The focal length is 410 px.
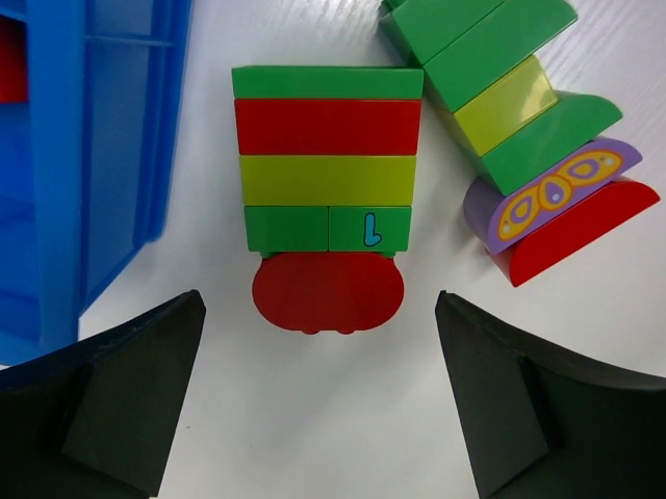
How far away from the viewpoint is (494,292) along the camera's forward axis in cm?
20.7

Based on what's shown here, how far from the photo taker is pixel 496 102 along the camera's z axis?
0.139m

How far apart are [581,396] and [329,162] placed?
10.8cm

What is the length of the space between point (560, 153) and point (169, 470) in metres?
0.283

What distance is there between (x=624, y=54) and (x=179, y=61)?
17.4 cm

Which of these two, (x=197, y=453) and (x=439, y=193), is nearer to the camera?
(x=439, y=193)

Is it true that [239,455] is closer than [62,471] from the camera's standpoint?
No

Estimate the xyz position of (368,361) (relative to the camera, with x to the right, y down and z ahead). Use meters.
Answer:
(0.018, 0.061, 0.224)

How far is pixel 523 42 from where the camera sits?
0.131 m

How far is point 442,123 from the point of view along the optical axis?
0.170 metres

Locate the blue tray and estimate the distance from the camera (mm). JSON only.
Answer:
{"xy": [62, 156], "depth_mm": 93}

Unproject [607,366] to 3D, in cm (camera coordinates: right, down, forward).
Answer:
(5.2, 2.2, 7.7)

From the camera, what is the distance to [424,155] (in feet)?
0.579

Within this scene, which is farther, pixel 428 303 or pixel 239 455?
pixel 239 455

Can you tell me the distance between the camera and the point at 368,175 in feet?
0.489

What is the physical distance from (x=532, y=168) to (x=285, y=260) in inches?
3.90

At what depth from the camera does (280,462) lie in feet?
0.848

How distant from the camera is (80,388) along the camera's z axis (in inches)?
3.09
